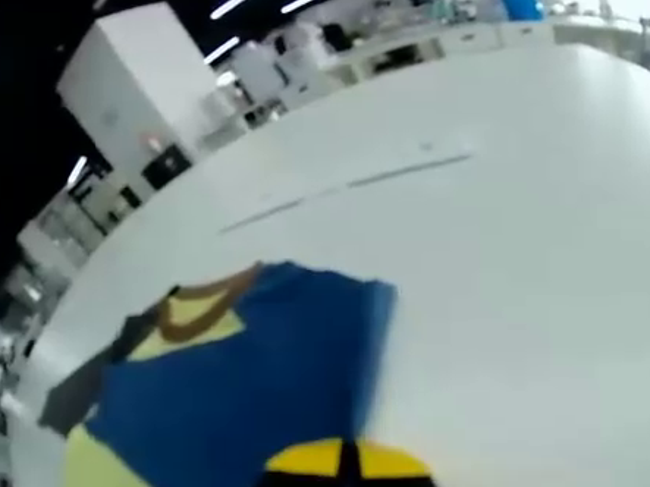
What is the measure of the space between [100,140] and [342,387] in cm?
345.1

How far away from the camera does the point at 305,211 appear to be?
0.983ft

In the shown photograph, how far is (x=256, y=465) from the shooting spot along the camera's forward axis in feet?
0.367

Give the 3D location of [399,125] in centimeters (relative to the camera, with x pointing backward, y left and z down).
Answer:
(-37.0, -9.3, -15.6)

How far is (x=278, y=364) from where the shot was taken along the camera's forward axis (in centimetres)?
15.7

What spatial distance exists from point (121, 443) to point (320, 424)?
0.635 feet

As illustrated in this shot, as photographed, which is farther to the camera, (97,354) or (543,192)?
(97,354)

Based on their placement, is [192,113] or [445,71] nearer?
[445,71]

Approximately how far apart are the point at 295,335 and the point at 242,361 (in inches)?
1.60

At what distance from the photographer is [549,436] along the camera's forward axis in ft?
0.245

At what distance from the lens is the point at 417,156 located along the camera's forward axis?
11.04 inches

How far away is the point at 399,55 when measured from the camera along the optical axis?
4.056 meters

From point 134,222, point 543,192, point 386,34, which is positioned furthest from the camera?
point 386,34

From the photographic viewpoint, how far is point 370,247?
21.1 centimetres

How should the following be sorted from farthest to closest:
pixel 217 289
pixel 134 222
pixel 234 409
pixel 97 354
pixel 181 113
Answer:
1. pixel 181 113
2. pixel 134 222
3. pixel 97 354
4. pixel 217 289
5. pixel 234 409

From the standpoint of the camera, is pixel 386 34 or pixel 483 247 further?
pixel 386 34

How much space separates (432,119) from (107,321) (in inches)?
22.07

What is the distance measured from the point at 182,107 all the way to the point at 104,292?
8.107 feet

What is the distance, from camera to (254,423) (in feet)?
0.435

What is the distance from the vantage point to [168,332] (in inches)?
10.12

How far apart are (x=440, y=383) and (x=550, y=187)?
0.158 m

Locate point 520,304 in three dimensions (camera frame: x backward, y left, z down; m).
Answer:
(-0.124, -0.093, 0.026)

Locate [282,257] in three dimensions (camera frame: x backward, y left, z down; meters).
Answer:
(-0.256, 0.035, 0.011)
